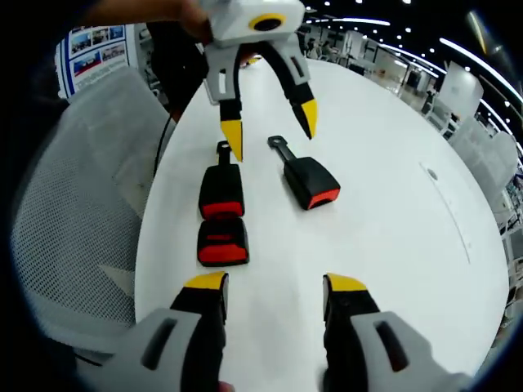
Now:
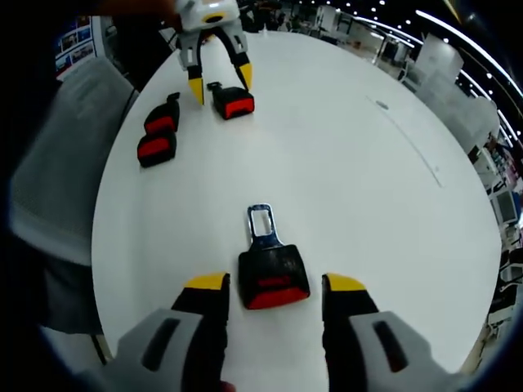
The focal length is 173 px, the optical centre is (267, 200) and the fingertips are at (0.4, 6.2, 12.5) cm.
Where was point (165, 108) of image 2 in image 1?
[222, 172]
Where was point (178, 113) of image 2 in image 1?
[241, 186]
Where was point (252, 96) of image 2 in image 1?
[338, 184]
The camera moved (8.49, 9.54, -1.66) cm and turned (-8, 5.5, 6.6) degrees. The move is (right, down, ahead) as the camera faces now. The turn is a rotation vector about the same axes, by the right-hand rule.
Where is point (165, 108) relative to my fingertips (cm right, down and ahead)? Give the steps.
In image 1: (222, 172)
Lens distortion: too large to triangulate
Depth ≈ 20.1 cm
Right of the camera ≈ -15.4 cm
Down from the camera ≈ -14.0 cm
Offset = (right, down, depth) - fingertips = (-15.4, -14.0, 20.1) - (0.4, 6.2, 12.5) = (-15.8, -20.2, 7.6) cm
Between the fingers? no
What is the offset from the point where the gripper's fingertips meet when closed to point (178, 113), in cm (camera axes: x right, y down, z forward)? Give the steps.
In image 1: (241, 186)
Lens distortion: too large to triangulate
Depth ≈ 22.3 cm
Right of the camera ≈ -14.0 cm
Down from the camera ≈ -13.7 cm
Offset = (right, down, depth) - fingertips = (-14.0, -13.7, 22.3) - (0.4, 6.2, 12.5) = (-14.4, -19.9, 9.8) cm
Between the fingers? no
